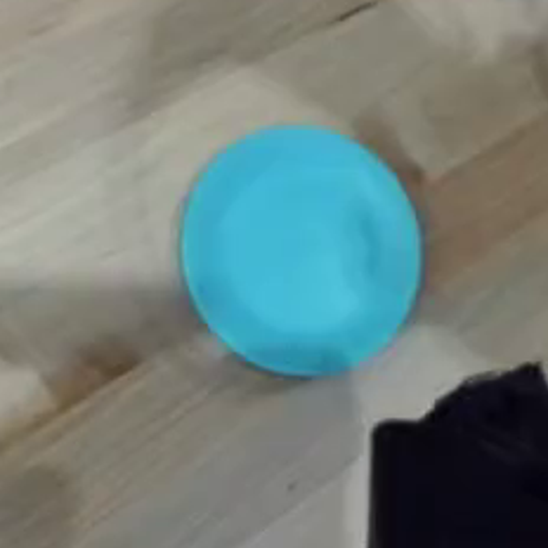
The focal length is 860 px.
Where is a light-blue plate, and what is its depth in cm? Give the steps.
Location: (298, 223)
Opposite edges: (302, 128), (302, 374)
Apparent size = 374 − 128 = 246 px
True size ≈ 11.3 cm
Distance = focal length × true size ÷ apparent size = 860 × 11.3 ÷ 246 = 39.5 cm
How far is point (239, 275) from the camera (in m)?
0.383
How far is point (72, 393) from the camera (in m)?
0.358
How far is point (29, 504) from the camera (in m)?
0.347
